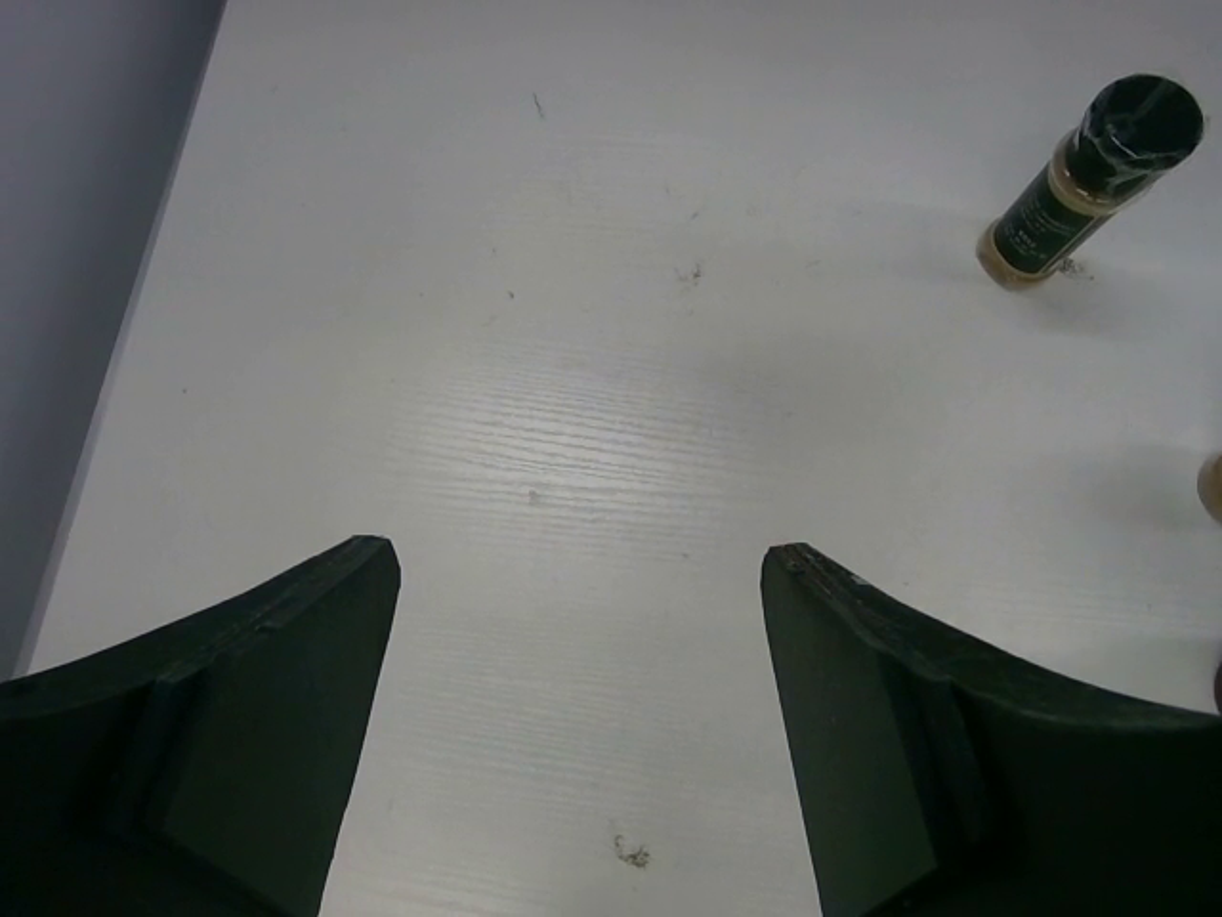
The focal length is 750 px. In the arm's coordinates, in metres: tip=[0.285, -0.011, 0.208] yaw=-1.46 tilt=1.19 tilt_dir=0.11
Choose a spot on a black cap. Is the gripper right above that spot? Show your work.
Black cap: pixel (1142, 125)
Going straight down, the gripper lands at: (590, 637)
Gap right in the image ~ 0.208 m
Gap up in the image ~ 0.180 m
Image right, in the arm's axes = (cos(yaw), sin(yaw)) = (cos(-1.46), sin(-1.46)) = (0.111, -0.994)
Image up, in the arm's axes = (-sin(yaw), cos(yaw)) = (0.994, 0.111)
Move = gap right * image right + gap up * image up = 0.208 * (0.111, -0.994) + 0.180 * (0.994, 0.111) = (0.202, -0.187) m
Target = tip + move = (0.285, -0.011) + (0.202, -0.187) = (0.487, -0.198) m
Length of the move = sqrt(0.202**2 + (-0.187)**2) = 0.275 m
Lined up (within 0.02 m)? 0.275 >= 0.02, so no
